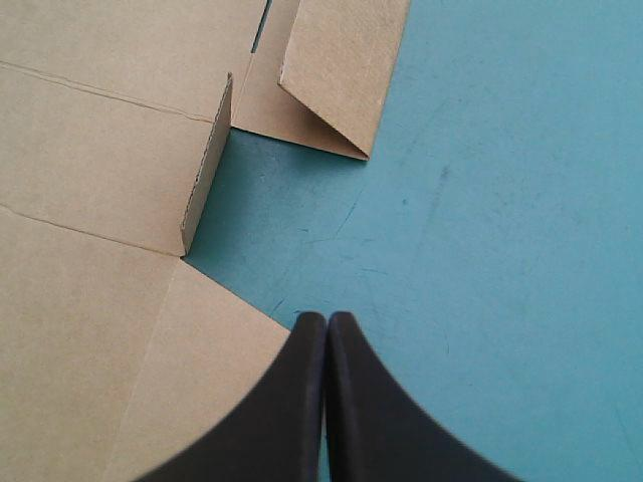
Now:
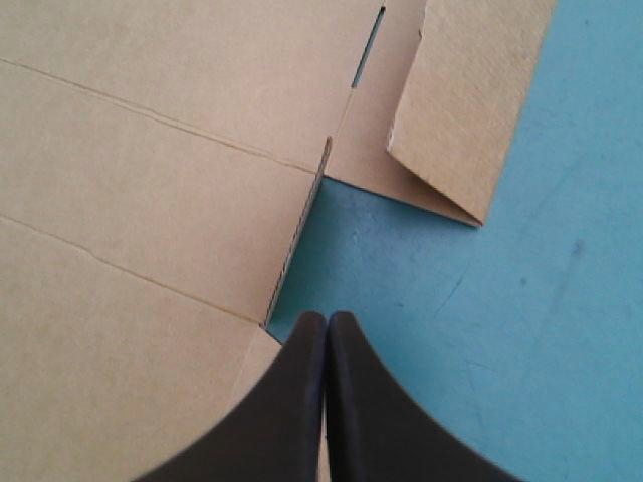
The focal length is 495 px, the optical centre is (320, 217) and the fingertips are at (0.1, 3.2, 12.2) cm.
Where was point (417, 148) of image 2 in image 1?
[305, 85]
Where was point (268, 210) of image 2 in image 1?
[182, 159]
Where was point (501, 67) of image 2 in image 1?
[373, 27]
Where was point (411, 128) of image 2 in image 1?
[299, 67]
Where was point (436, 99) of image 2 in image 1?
[319, 47]
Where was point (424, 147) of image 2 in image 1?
[312, 85]
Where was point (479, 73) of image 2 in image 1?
[354, 30]
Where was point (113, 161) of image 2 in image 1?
[28, 125]
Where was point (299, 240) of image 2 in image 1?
[213, 183]
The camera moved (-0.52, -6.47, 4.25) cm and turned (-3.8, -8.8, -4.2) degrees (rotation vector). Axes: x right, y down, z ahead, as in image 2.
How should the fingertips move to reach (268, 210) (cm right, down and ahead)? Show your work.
Same point in image 1: (182, 159)
Lens distortion: small
Corrected for the turn = (182, 159) rotated by (3.8, 8.8, 4.2) degrees = (266, 121)
Disparity in y = 121 − 210 = -89 px
Pixels from centre = 121 − 217 = -96 px
Depth = (focal length × move down − pixels from centre × move ahead) ÷ disparity = (495 × (-6.47) − (-96) × 4.25) ÷ (-89) = (-3202.65 − (-408)) ÷ (-89) = -2794.65 ÷ (-89) = 31.4 cm
Right of the camera = (x − centre x) × depth ÷ focal length = (268 − 320) × 31.4 ÷ 495 = -3.3 cm
Down from the camera = (y − centre y) × depth ÷ focal length = (210 − 217) × 31.4 ÷ 495 = -0.4 cm
Offset = (right, down, depth) − fingertips = (-3.3, -0.4, 31.4) − (0.1, 3.2, 12.2) = (-3.4, -3.6, 19.2) cm
Would the fingertips close on that exact spot? no
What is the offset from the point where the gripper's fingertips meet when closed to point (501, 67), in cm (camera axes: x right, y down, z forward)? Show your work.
Same point in image 1: (373, 27)
Lens distortion: small
Corrected for the turn = (373, 27) rotated by (3.8, 8.8, 4.2) degrees = (471, -11)
Disparity in y = -11 − 67 = -78 px
Pixels from centre = -11 − 217 = -228 px
Depth = (focal length × move down − pixels from centre × move ahead) ÷ disparity = (495 × (-6.47) − (-228) × 4.25) ÷ (-78) = (-3202.65 − (-969)) ÷ (-78) = -2233.65 ÷ (-78) = 28.6 cm
Right of the camera = (x − centre x) × depth ÷ focal length = (501 − 320) × 28.6 ÷ 495 = 10.5 cm
Down from the camera = (y − centre y) × depth ÷ focal length = (67 − 217) × 28.6 ÷ 495 = -8.7 cm
Offset = (right, down, depth) − fingertips = (10.5, -8.7, 28.6) − (0.1, 3.2, 12.2) = (10.4, -11.9, 16.4) cm
Would the fingertips close on that exact spot? no
